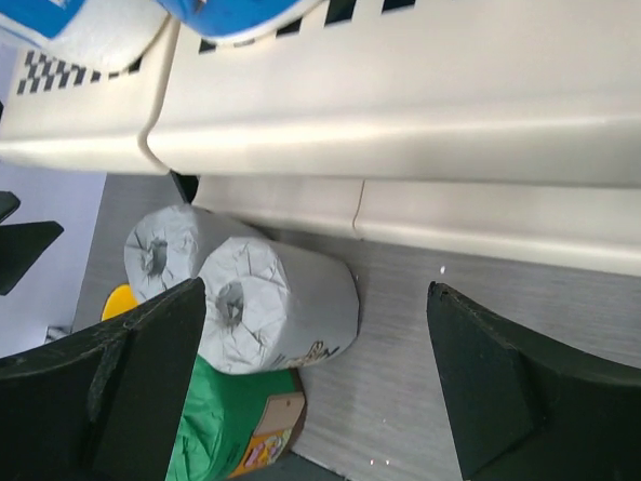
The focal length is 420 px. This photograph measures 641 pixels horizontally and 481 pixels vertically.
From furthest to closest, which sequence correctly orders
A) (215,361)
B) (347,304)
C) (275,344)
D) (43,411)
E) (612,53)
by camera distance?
(347,304), (215,361), (275,344), (612,53), (43,411)

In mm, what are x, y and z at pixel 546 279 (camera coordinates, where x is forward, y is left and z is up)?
(299, -161, -28)

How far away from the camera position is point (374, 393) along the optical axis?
0.358 meters

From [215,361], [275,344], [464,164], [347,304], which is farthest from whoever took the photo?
[347,304]

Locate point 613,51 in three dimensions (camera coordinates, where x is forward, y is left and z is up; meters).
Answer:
(0.099, -0.069, 0.044)

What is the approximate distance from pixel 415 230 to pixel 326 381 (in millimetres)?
160

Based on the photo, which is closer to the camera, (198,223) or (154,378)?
(154,378)

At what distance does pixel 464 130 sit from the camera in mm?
116

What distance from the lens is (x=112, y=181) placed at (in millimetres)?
673

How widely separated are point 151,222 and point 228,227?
0.074 metres

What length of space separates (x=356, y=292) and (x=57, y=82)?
280 millimetres

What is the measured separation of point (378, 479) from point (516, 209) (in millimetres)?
240

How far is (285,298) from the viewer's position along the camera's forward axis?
0.291 m

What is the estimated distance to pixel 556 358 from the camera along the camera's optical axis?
0.081 metres

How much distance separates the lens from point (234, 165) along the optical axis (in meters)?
0.180

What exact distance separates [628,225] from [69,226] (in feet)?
2.508

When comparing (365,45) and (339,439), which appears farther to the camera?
(339,439)

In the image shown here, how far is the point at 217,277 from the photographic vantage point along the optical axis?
1.095 feet

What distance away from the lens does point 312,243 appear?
424mm

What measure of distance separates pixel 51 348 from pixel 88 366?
15 mm

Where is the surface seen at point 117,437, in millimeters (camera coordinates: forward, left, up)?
(88, 43, -41)

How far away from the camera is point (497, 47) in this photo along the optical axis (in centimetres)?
11.6

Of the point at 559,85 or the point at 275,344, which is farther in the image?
the point at 275,344
